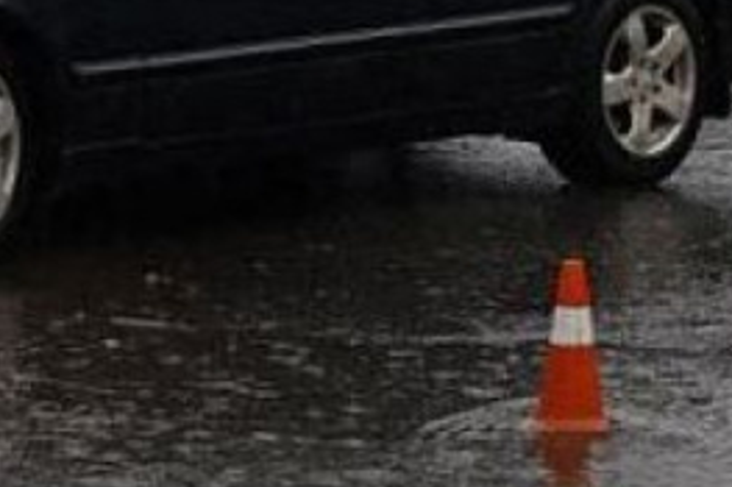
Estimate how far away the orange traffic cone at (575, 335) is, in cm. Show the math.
Edges: (571, 256), (570, 436)
Actual size ≈ 35.5 cm
Apparent size = √((571 − 570)² + (436 − 256)²) = 180 px
Focal length ≈ 3630 px
Distance from the camera = focal length × actual size ÷ apparent size = 3630 × 35.5 ÷ 180 = 715.9 cm
